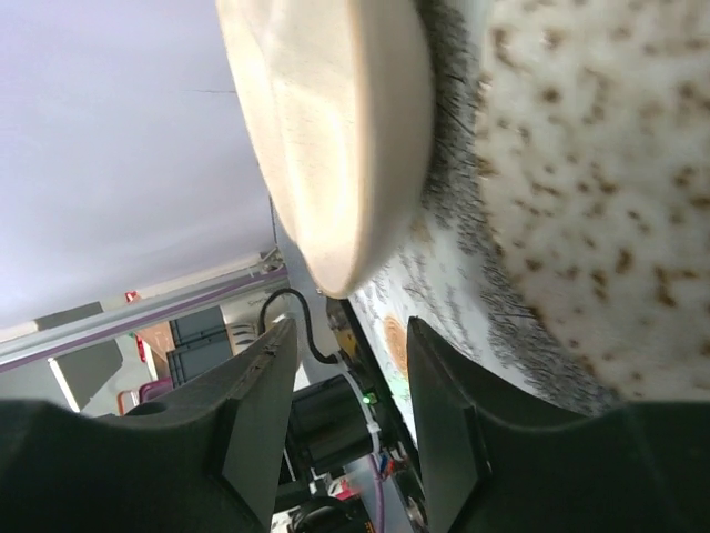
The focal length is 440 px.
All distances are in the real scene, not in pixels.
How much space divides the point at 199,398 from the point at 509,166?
0.084 m

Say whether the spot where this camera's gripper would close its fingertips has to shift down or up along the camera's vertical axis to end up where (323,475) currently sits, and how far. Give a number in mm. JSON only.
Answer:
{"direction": "down", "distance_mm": 126}

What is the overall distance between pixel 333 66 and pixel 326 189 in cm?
5.8

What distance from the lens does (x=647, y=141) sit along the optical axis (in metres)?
0.072

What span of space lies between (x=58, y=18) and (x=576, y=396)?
40.3 cm

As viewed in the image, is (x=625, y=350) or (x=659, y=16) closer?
(x=659, y=16)

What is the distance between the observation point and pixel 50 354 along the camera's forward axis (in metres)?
0.582

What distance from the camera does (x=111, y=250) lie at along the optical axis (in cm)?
52.9

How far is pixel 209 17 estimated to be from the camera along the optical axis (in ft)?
1.160

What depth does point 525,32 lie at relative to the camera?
0.085 metres

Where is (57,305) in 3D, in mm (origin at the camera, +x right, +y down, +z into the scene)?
(-397, 46, 574)

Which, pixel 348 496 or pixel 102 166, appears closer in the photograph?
pixel 102 166

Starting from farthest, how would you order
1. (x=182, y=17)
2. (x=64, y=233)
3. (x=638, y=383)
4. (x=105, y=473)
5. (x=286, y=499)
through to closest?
(x=64, y=233) > (x=182, y=17) > (x=286, y=499) > (x=638, y=383) > (x=105, y=473)

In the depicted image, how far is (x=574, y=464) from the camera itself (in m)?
0.042

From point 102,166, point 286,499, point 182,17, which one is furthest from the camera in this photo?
point 102,166

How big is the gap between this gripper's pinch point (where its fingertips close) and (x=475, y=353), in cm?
5.0

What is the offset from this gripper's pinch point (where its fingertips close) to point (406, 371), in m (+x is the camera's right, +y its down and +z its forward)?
(0.031, 0.038, 0.099)

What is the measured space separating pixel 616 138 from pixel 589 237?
2.1cm

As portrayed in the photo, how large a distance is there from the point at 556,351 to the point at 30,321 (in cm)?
67.5

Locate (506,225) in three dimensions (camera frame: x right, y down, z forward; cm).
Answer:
(3.8, -1.1, 10.8)

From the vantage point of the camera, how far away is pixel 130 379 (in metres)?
2.300

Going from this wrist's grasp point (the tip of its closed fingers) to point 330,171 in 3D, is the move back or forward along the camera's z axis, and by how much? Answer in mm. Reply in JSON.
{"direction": "forward", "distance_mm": 47}

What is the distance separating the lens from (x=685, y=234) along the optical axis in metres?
0.070

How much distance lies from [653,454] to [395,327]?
211mm

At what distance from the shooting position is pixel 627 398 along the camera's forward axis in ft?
0.289

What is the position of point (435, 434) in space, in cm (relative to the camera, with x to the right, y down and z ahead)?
(1.8, 3.6, 9.5)

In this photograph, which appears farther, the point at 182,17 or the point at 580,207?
the point at 182,17
